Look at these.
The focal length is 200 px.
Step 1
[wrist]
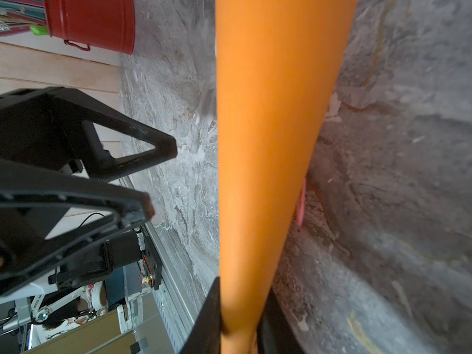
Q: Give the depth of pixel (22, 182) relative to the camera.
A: Around 3.0 in.
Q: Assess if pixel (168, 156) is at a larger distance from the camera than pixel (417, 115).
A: Yes.
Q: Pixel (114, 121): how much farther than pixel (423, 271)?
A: Around 2.1 in.
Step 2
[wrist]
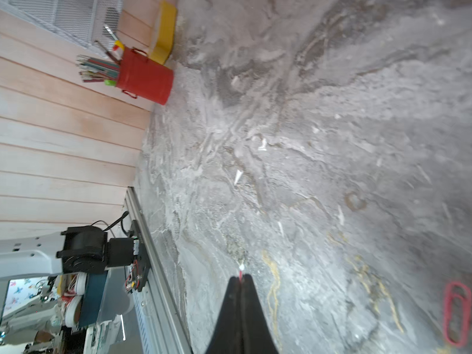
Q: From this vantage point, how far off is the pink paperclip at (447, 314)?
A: Around 3.8 in.
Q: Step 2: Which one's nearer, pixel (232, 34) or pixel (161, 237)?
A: Pixel (232, 34).
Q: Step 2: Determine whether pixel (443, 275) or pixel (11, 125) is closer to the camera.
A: Pixel (443, 275).
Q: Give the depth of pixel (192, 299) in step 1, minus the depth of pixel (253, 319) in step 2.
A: 8.2 in.
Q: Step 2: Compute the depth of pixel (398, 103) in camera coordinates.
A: Around 4.9 in.
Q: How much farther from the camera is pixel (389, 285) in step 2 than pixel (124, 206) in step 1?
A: 1.0 in.
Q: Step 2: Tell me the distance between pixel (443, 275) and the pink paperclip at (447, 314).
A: Around 0.7 in.
